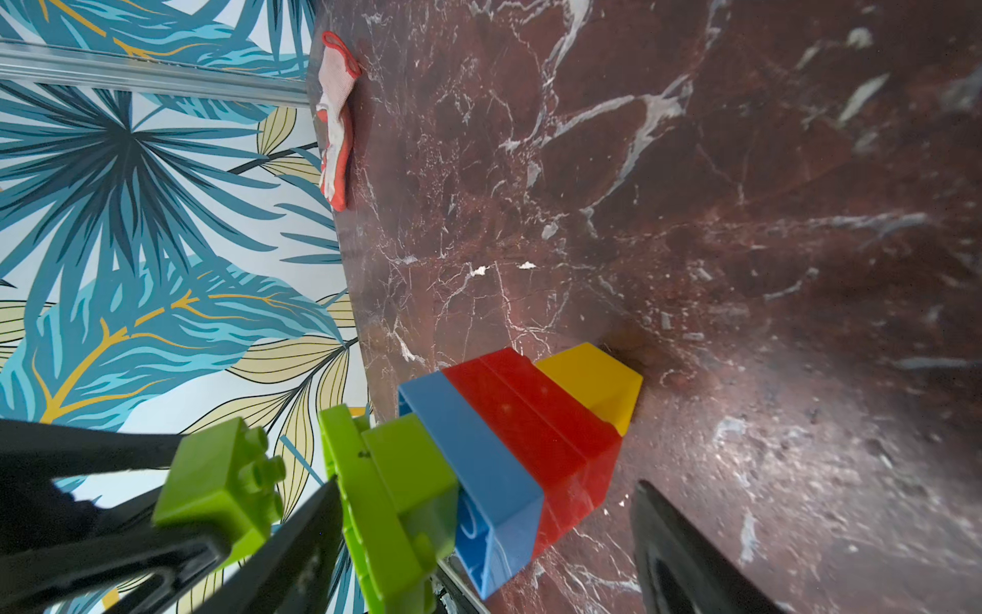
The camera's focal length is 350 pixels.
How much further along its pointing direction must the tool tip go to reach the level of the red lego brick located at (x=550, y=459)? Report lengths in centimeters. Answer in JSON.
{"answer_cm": 1.6}
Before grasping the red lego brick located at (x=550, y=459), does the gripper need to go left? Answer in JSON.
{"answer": false}
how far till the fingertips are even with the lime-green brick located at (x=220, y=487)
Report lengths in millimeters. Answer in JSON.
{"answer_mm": 7}
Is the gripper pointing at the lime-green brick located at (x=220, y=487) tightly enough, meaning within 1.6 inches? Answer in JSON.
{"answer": false}
